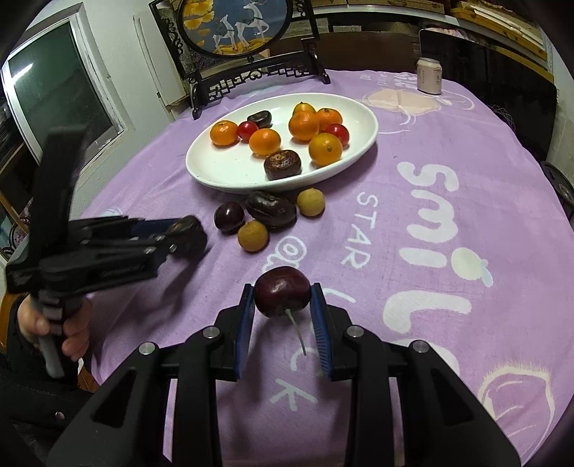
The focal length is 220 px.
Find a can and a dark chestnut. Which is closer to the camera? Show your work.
Can: pixel (429, 76), depth ≈ 32.1 cm
Dark chestnut: pixel (271, 209), depth ≈ 17.9 cm
Comparison: 17.9 < 32.1
Closer: dark chestnut
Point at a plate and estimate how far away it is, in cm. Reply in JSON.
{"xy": [222, 168], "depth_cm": 26.9}
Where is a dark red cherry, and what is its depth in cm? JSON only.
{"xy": [283, 291], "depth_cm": 10.7}
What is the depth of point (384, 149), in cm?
23.9
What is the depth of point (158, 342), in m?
0.144
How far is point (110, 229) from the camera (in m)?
0.152
